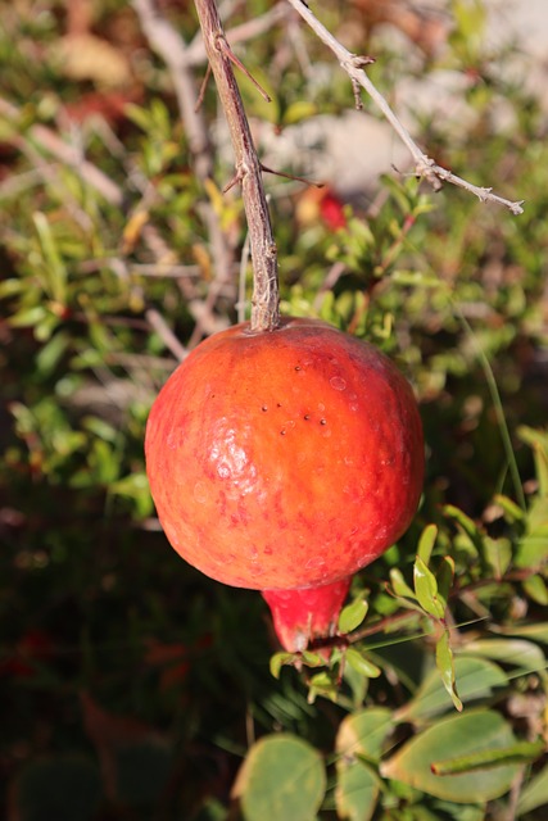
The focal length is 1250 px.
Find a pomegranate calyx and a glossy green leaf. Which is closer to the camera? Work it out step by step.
Pomegranate calyx: pixel (306, 613), depth: about 36.7 cm
Glossy green leaf: pixel (456, 747), depth: about 41.6 cm
Comparison: 36.7 < 41.6
Closer: pomegranate calyx
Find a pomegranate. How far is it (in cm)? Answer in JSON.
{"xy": [286, 465], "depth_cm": 32.6}
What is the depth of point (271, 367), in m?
0.333
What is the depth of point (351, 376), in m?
0.338
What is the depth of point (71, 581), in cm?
54.8
